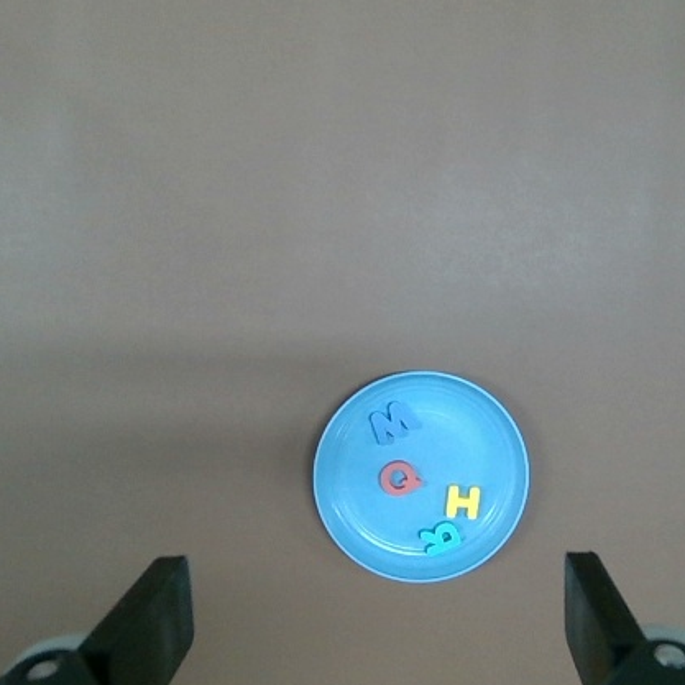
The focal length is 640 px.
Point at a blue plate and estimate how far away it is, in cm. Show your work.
Position in the image: (422, 468)
Endpoints: (314, 477), (528, 477)
Apparent size = 528 - 314 = 214 px
True size: about 19.6 cm
Depth = focal length * true size / apparent size = 640 * 19.6 / 214 = 58.6 cm
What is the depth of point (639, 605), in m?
0.620
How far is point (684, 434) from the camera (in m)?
0.610
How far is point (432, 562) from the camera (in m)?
0.596
